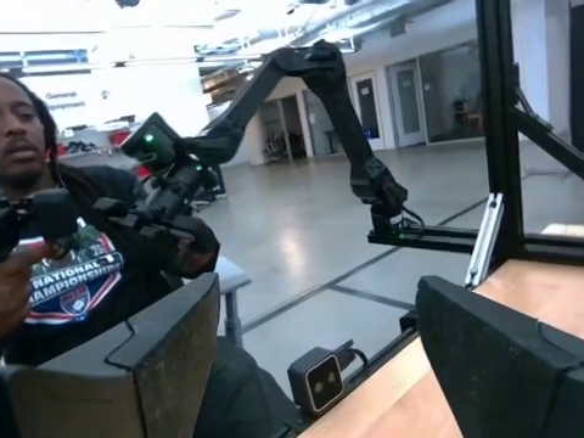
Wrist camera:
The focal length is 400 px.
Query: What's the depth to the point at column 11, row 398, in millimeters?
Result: 34 mm
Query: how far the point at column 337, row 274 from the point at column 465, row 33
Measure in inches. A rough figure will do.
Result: 145 in
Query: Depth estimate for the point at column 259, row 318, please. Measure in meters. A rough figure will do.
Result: 2.43 m
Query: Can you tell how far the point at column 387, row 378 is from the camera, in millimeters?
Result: 409 mm
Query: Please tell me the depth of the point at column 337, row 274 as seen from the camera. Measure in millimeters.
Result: 2882 mm
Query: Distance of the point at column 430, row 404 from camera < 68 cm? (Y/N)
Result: Y
